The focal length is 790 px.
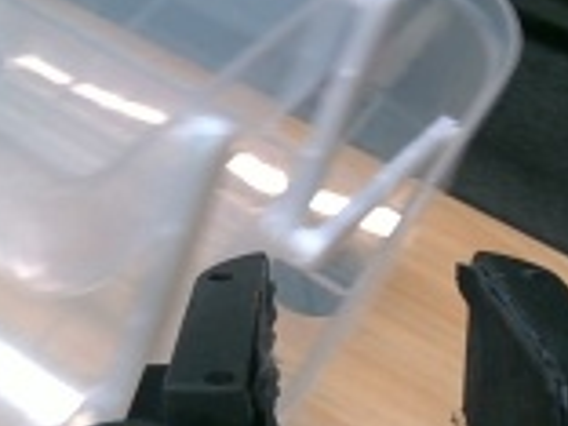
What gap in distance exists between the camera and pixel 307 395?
31.5 centimetres

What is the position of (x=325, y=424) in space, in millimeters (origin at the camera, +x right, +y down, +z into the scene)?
(17, 84, 308)

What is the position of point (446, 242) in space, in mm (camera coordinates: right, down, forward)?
(79, 14, 384)

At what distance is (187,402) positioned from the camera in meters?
0.073

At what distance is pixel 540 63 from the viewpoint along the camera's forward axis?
164.6 cm

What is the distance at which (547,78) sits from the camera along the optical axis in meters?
1.619

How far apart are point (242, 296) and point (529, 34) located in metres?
1.750

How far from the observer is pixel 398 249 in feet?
1.212

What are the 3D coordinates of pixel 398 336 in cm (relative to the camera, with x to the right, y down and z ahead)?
(5.0, 5.4, 34.2)

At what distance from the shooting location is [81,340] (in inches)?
12.45

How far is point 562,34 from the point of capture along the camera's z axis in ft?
5.679

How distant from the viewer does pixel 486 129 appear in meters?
1.484

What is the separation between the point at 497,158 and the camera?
1439mm
